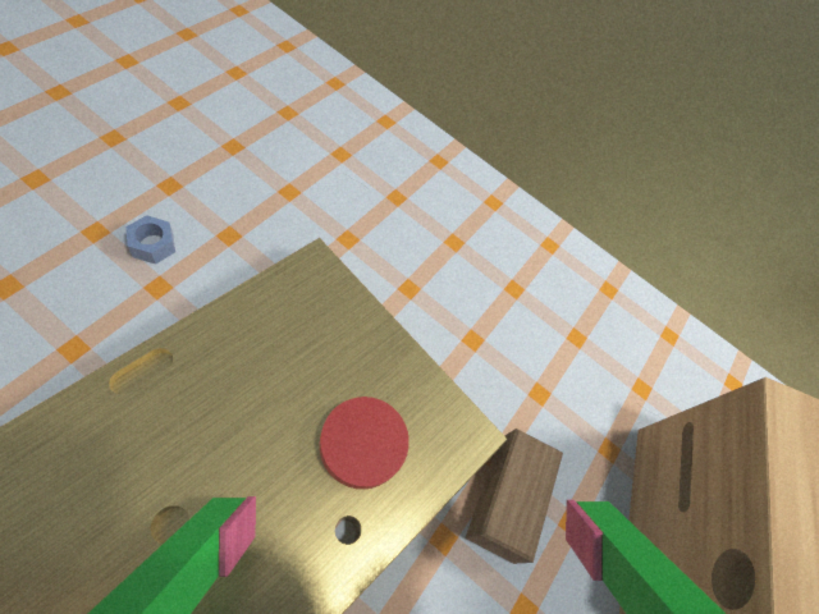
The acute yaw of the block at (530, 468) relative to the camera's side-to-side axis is 66 deg.
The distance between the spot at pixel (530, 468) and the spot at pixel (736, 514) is 75 mm.
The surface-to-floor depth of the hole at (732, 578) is 14 mm.
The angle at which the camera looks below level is 59 deg.
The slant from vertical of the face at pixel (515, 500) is 90 deg.
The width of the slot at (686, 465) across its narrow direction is 7 mm.
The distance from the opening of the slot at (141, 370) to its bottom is 5 mm.
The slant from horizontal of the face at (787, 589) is 0 deg.
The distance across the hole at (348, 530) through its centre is 10 mm.
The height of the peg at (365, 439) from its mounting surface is 8 mm.
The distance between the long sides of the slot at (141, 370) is 10 mm.
